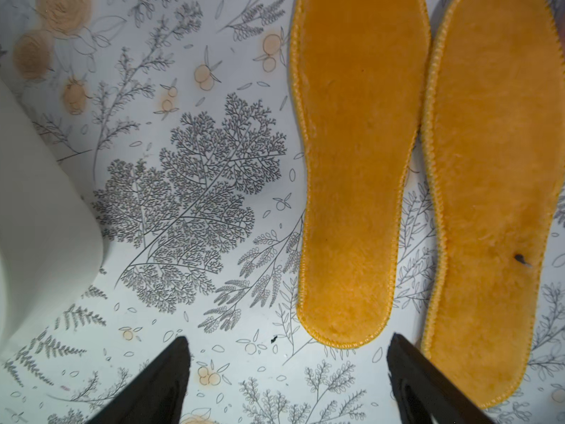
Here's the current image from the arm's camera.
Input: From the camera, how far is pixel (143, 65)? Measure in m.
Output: approximately 0.158 meters
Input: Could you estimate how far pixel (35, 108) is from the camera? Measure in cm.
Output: approximately 17.0 centimeters
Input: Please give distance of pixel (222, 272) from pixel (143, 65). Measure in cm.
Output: approximately 13.9 centimeters
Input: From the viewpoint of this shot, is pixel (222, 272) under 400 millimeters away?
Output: yes
